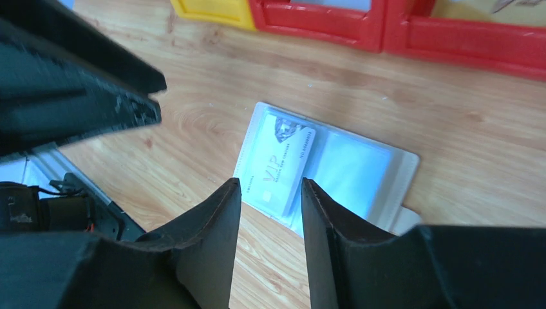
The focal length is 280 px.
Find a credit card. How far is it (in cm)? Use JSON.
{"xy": [283, 141], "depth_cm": 25.9}
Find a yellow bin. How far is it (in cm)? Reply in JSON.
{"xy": [228, 12], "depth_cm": 26.7}
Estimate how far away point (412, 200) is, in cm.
20.9
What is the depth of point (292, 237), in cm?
26.2
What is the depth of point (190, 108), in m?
0.346
